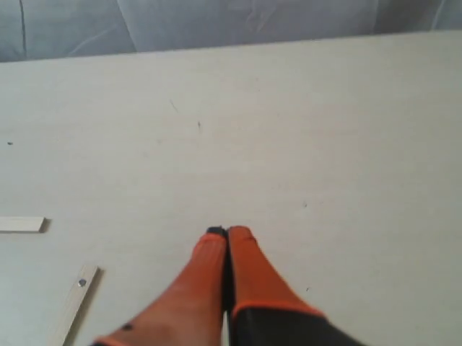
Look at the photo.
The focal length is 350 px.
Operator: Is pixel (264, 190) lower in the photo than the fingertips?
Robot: No
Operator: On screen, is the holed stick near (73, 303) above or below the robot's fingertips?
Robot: Below
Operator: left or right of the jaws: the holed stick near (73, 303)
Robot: Left
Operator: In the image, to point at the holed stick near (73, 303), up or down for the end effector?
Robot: Down
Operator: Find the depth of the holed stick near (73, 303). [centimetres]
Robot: Approx. 34.9cm
